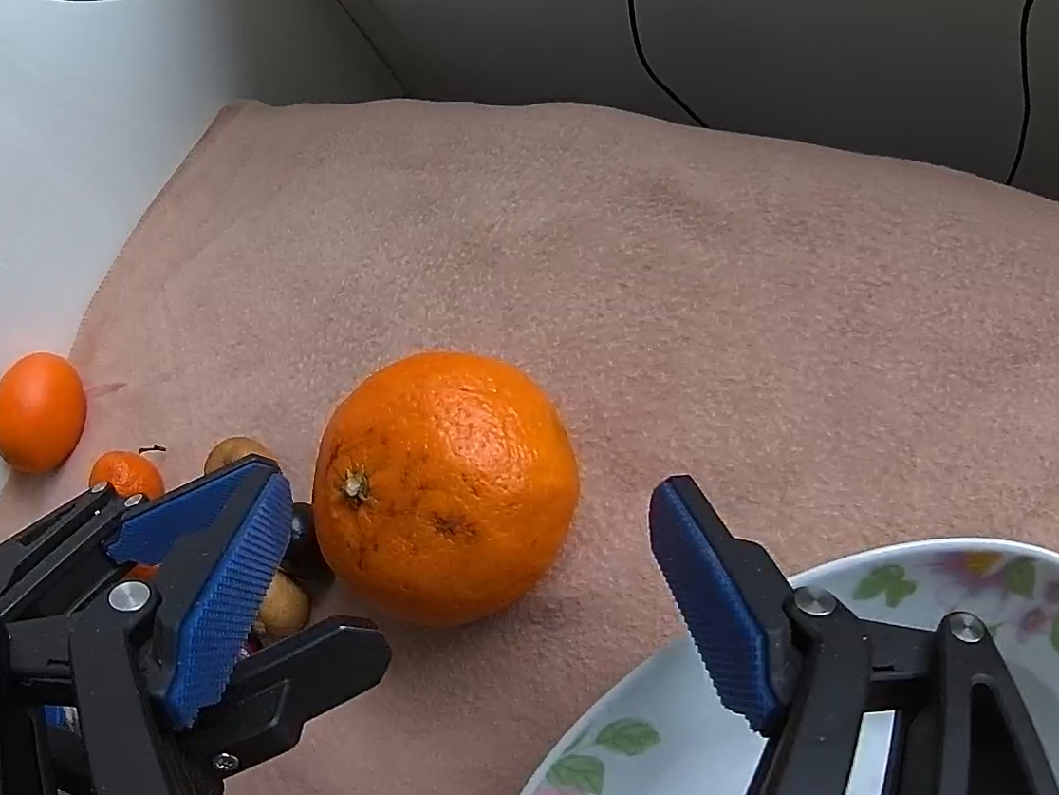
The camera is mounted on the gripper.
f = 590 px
Q: Is the width of the orange near <447, 483> too great for fingers that open to 30 mm? Answer yes or no.
A: yes
Q: The pink cloth near <874, 350> doesn't move. Which way, right or left, does the floral plate near <631, 780> need to travel in the image to reach it?
A: right
Q: Which vertical direction in the frame gets the floral plate near <631, 780> over to the orange near <447, 483>?
A: up
Q: The spot occupied by the orange near <447, 483> is where the pink cloth near <874, 350> needs to end up; what move in the camera's left/right, up/down and forward/back directions gets it there? Use millimetres.
A: left 122 mm, down 27 mm, back 14 mm
